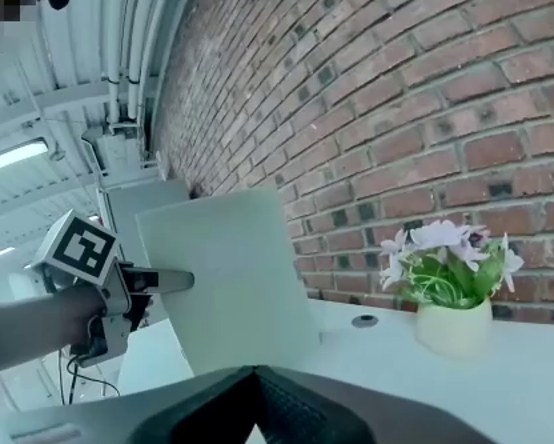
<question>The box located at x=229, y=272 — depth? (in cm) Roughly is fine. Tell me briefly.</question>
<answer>The depth of the box located at x=229, y=272 is 30 cm.</answer>
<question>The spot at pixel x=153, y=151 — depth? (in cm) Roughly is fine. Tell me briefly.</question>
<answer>The depth of the spot at pixel x=153, y=151 is 230 cm.</answer>
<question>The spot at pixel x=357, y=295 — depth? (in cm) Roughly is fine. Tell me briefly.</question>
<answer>The depth of the spot at pixel x=357, y=295 is 52 cm.</answer>
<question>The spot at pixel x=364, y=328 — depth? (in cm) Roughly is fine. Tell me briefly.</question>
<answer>The depth of the spot at pixel x=364, y=328 is 37 cm.</answer>
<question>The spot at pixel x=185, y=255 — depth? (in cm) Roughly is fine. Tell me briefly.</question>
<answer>The depth of the spot at pixel x=185, y=255 is 27 cm.</answer>
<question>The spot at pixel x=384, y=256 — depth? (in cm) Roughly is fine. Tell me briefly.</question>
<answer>The depth of the spot at pixel x=384, y=256 is 45 cm.</answer>
